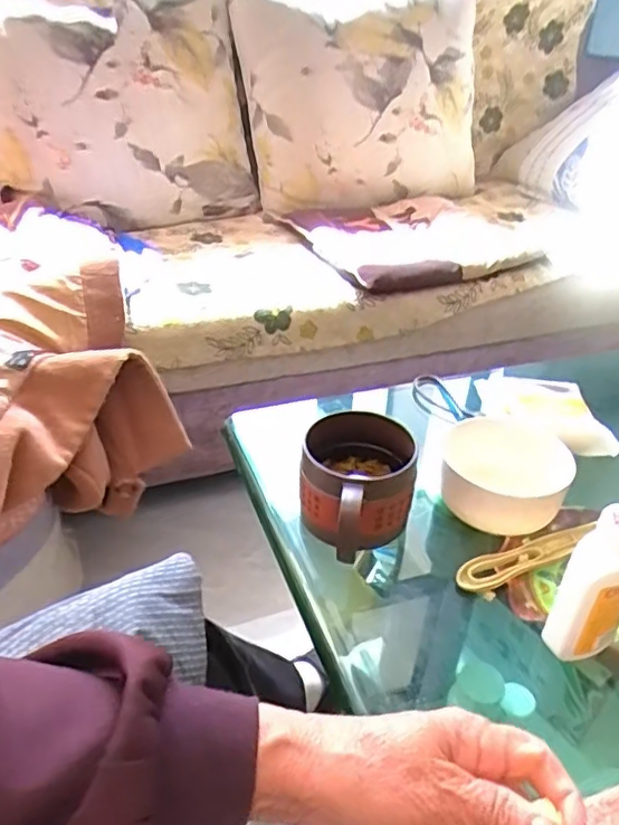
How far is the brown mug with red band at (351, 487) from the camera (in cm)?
52.6
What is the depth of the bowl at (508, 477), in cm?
57.8
